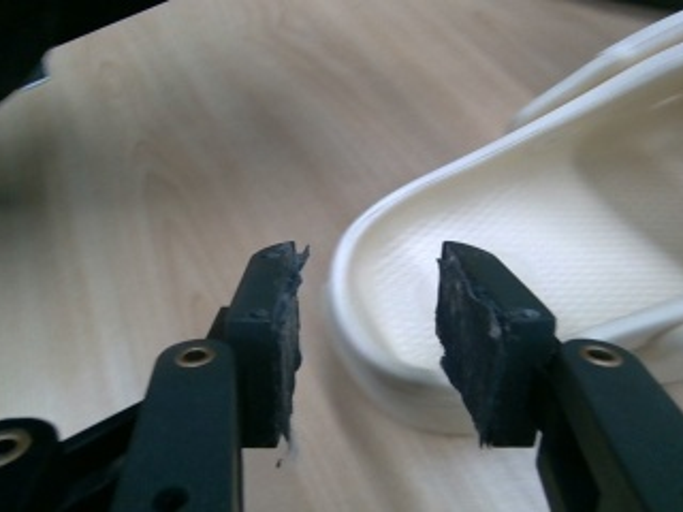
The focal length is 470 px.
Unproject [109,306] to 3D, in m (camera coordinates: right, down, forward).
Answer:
(-0.108, 0.023, 0.213)

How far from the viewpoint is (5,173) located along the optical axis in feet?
0.897

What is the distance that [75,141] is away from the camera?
0.280 m

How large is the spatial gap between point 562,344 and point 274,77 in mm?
258

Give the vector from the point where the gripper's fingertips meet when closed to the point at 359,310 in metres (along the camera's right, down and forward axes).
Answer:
(0.001, 0.015, 0.070)

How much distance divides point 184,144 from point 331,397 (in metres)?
0.171

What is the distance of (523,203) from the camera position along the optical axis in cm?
20.5

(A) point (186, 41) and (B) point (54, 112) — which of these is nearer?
(B) point (54, 112)

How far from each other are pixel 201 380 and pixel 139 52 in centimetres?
32.8

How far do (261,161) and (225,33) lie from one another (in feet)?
0.429

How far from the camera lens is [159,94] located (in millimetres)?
293

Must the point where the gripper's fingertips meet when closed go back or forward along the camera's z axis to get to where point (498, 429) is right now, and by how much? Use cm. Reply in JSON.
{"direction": "back", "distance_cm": 3.3}

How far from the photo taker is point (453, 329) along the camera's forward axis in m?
0.095

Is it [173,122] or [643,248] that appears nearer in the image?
[643,248]

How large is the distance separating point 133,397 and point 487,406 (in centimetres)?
15.8

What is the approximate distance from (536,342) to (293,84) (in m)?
0.245

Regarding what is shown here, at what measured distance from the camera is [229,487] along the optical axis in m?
0.048

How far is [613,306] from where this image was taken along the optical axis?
0.593ft

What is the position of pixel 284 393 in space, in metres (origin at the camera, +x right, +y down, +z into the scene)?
(-0.010, 0.024, 0.080)

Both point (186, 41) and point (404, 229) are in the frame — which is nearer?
point (404, 229)

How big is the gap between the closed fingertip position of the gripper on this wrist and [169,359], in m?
0.055

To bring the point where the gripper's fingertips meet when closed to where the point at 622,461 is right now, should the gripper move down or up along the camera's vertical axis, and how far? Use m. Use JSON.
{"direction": "down", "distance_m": 0.016}

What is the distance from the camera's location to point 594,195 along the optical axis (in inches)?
8.08

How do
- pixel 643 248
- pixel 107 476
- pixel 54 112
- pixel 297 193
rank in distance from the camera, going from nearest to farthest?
pixel 107 476
pixel 643 248
pixel 297 193
pixel 54 112

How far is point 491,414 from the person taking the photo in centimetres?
7.9

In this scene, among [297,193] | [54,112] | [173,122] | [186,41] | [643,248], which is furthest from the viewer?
[186,41]

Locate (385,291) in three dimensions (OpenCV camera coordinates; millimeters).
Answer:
(18, 14, 189)
